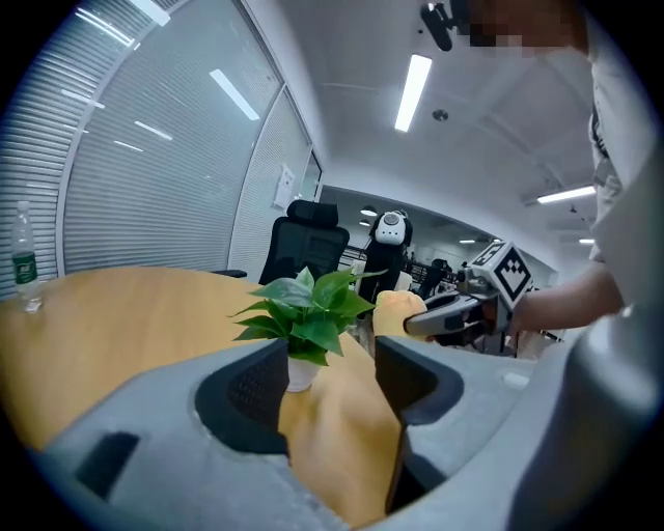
Camera-to-white flower pot seen at [302, 372] range? In feet, please.
0.7 feet
Tell me the distance between the point at [232, 184] and the white flower pot seen at [302, 372]. In feet, please.
4.4 feet
Work out how far the point at [435, 180] is from the point at [332, 145]. In feet, please.
7.9 feet
What distance separates the point at [249, 211] from the point at [338, 145]? In feet, please.
9.5 feet
Depth reading at the point at [338, 145]? In feet, please.
9.9 feet
